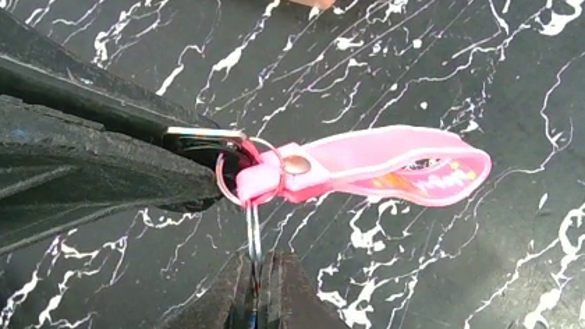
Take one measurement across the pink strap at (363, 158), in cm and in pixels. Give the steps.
Physical span ≈ 1.8 cm
Endpoints: (363, 131), (363, 193)
Span in pixels = 193 - 131 = 62 px
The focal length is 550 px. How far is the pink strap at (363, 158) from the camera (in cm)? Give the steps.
Distance from the camera = focal length × physical span / span in pixels = 550 × 1.8 / 62 = 16.0 cm
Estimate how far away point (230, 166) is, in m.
0.147
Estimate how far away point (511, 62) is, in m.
0.369
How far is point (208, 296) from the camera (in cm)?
10.5
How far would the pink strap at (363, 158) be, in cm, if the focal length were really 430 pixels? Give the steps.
Distance from the camera = focal length × physical span / span in pixels = 430 × 1.8 / 62 = 12.5 cm
